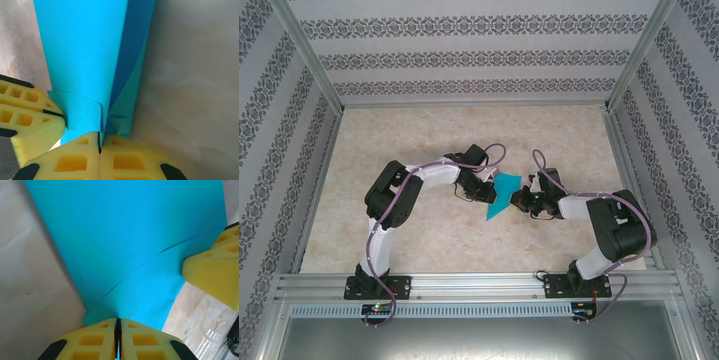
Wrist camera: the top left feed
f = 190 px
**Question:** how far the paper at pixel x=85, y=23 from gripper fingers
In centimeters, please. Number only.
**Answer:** 5.9

